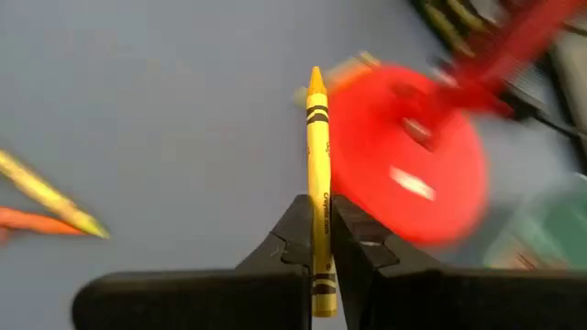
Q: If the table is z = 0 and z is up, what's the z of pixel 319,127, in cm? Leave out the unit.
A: 9.9
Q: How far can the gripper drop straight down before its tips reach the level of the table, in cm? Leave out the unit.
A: 9.3
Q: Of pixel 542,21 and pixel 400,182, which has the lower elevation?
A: pixel 400,182
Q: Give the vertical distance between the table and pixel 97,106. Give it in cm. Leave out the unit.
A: 0.0
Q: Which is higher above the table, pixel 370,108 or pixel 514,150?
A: pixel 370,108
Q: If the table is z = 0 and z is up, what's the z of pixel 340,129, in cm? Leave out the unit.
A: 2.5
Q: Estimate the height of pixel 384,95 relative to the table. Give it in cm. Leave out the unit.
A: 2.6
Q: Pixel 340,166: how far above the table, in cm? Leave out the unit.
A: 2.5
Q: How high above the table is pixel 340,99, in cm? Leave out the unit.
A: 2.5
